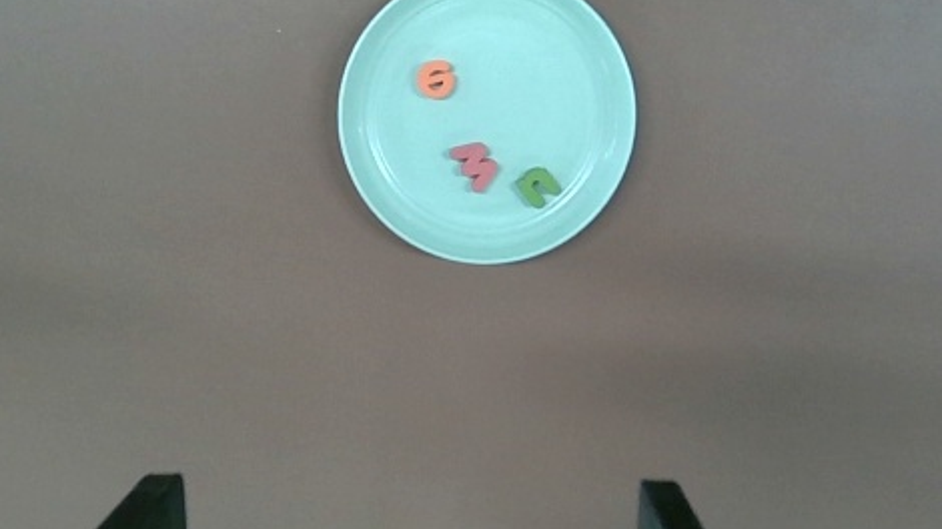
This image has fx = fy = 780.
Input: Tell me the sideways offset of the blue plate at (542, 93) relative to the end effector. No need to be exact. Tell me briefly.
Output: Probably 6 cm to the right.
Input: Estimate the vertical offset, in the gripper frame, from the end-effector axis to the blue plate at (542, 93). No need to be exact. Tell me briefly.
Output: About 10 cm up.
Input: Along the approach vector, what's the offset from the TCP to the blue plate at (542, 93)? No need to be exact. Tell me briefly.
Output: Approximately 38 cm.
